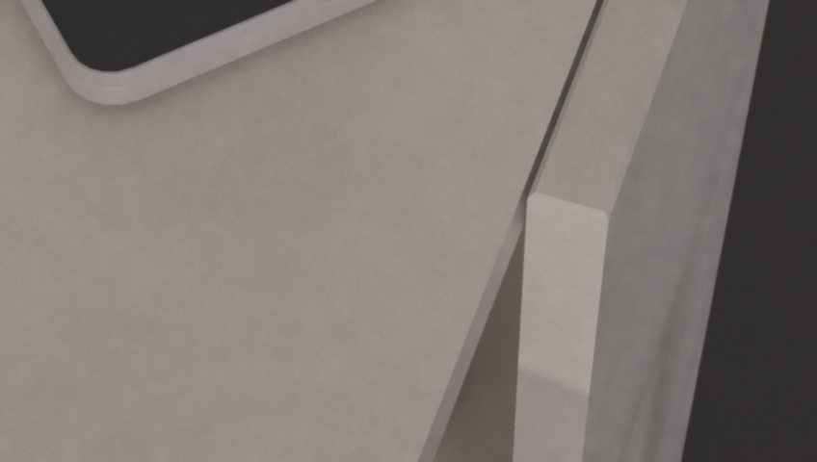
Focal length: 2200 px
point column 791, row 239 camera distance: 0.877 metres.
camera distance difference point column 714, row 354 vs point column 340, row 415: 0.506 metres.
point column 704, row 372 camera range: 0.843 metres.
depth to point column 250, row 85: 0.378 metres.
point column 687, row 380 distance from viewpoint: 0.711 metres.
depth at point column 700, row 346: 0.733 metres.
